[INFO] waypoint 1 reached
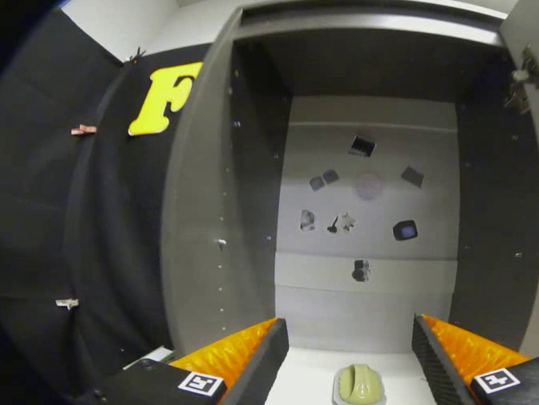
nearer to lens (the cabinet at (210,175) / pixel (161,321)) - The cabinet at (210,175).
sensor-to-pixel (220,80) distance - 28.1cm.
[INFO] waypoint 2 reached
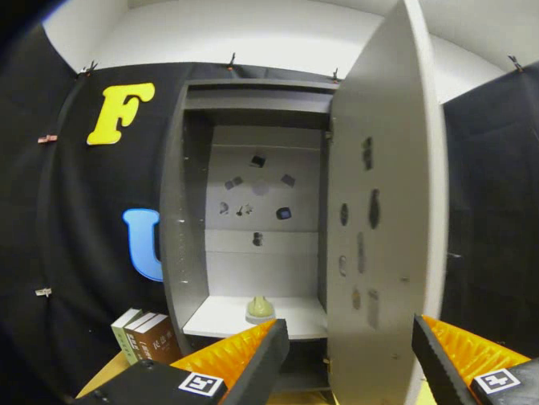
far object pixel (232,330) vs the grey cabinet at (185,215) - The grey cabinet at (185,215).
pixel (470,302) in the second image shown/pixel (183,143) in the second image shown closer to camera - Pixel (183,143) in the second image shown.
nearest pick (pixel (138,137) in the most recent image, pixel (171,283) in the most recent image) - Pixel (171,283) in the most recent image.
